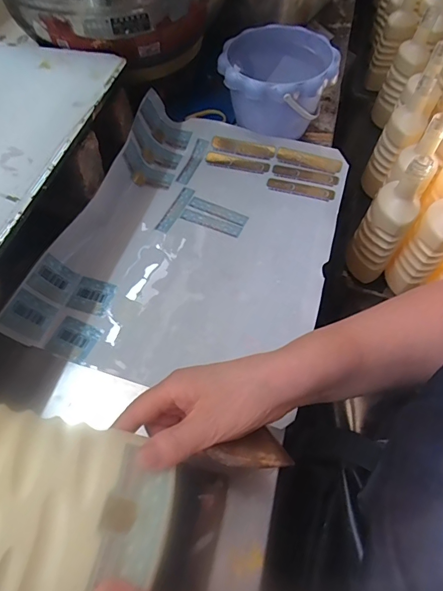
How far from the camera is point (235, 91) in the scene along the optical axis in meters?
0.507

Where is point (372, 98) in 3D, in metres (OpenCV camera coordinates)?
(0.445, -0.581, 1.150)

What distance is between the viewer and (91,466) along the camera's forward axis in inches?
10.29

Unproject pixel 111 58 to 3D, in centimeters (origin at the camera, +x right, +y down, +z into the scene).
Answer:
(-13.2, -28.5, 46.6)

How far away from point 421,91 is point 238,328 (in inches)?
22.36

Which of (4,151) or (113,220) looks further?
(113,220)

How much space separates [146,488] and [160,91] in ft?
1.755

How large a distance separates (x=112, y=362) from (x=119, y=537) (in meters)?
0.203

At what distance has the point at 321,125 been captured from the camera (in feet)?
2.022

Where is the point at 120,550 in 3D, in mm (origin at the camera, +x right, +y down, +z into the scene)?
(-60, 150, 241)

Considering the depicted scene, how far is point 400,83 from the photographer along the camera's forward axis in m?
0.930

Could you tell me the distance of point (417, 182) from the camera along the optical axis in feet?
1.894

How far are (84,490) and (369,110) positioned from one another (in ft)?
4.119

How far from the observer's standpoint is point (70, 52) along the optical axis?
48.0 centimetres

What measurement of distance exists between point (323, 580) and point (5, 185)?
0.451m

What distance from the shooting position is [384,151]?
807 millimetres

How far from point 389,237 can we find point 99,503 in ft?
1.879

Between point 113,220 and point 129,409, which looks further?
point 113,220

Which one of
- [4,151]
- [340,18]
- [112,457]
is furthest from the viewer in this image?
[340,18]

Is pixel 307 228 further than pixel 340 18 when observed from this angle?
No

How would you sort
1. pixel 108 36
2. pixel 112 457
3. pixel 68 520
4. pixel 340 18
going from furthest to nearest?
pixel 340 18 > pixel 108 36 > pixel 112 457 > pixel 68 520

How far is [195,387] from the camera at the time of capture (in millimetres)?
295

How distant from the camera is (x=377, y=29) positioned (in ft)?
4.051
